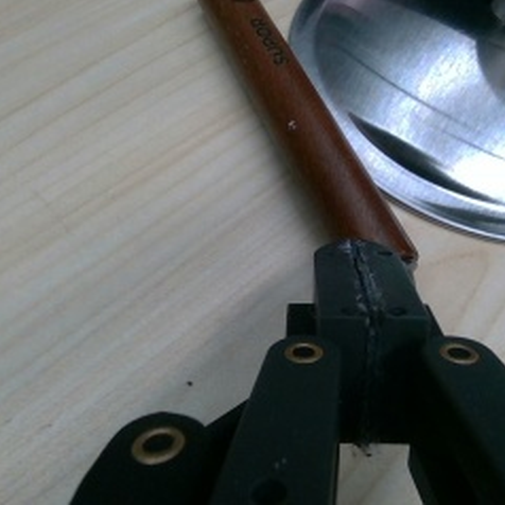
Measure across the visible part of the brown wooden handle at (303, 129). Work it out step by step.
Physical span ≈ 1.6 cm
Opposite edges: (282, 143), (329, 114)
Apparent span = √((329 − 282)² + (143 − 114)²) = 55 px
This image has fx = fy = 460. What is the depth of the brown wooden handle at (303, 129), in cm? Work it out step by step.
Distance from the camera = focal length × physical span / apparent span = 460 × 1.6 / 55 = 13.4 cm
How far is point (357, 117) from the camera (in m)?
0.145
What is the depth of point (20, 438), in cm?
10.1
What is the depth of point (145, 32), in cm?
16.0
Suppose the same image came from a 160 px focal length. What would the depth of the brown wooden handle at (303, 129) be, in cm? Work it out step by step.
Distance from the camera = focal length × physical span / apparent span = 160 × 1.6 / 55 = 4.7 cm
